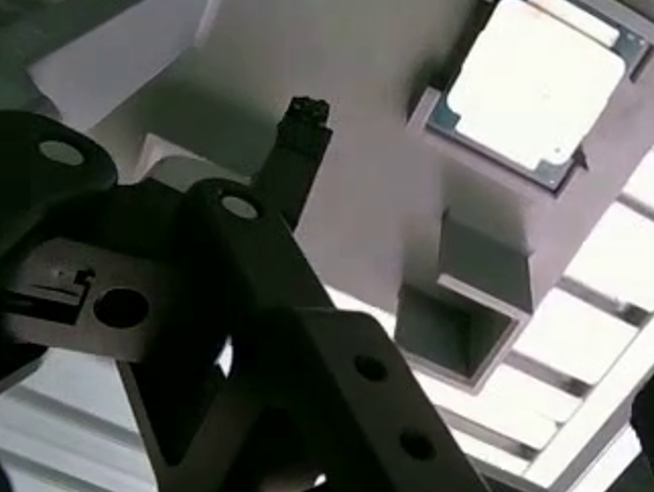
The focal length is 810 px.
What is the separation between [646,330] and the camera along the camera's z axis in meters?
0.295

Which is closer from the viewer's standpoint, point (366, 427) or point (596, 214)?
point (366, 427)

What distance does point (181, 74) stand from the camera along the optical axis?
0.272 metres

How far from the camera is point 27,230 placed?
91 mm

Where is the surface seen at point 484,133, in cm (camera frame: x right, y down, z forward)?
(4.9, -3.5, 24.7)

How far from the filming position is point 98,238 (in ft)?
0.335

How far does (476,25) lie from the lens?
0.241 m

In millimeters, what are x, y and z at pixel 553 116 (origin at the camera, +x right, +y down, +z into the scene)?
(68, -39, 240)

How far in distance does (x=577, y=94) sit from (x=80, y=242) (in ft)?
0.581

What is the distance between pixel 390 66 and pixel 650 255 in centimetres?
11.5

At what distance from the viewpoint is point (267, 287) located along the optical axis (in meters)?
0.097

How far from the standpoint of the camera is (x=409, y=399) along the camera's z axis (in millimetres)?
83

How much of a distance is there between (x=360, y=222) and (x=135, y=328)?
0.185 meters

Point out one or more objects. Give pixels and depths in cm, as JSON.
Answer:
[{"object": "bright cpu", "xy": [533, 84], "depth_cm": 23.7}]

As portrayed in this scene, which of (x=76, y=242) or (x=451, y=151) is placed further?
(x=451, y=151)

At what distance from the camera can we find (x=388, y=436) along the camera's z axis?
77mm

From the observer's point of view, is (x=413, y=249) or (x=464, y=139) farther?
(x=413, y=249)

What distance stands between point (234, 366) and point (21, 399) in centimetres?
29.3
